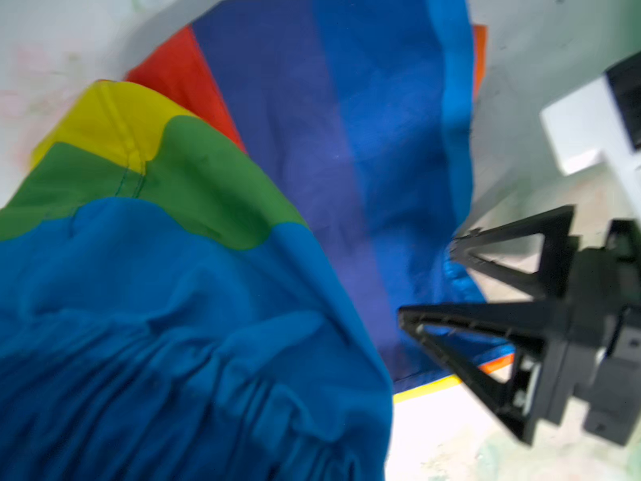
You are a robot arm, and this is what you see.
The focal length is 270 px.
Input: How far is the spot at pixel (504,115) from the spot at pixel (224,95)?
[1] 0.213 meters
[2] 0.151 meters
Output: 1
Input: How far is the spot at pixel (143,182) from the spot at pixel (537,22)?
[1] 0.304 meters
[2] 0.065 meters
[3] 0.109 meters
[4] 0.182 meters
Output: 1
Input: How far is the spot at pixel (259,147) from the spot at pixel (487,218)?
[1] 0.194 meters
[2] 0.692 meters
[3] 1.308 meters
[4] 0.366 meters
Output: 1
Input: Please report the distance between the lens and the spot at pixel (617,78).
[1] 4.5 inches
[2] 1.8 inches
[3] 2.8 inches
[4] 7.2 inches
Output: 1
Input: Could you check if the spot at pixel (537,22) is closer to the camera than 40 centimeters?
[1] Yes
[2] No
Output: 1
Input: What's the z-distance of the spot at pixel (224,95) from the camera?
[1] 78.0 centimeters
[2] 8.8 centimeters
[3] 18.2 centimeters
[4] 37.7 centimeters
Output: 3
